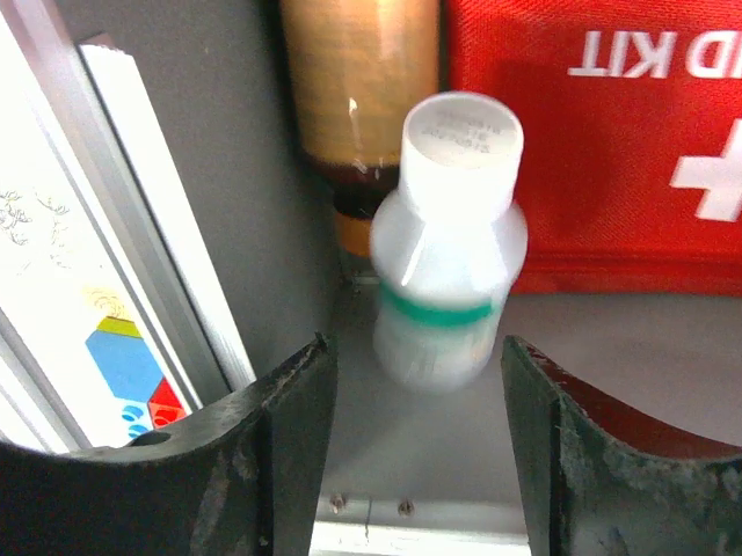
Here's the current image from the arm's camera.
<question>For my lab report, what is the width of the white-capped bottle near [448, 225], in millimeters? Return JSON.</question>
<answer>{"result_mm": 42}</answer>
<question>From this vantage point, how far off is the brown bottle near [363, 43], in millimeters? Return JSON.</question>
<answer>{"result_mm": 131}</answer>
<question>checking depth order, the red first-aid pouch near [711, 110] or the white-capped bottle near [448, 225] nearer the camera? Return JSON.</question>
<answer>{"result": "white-capped bottle"}</answer>
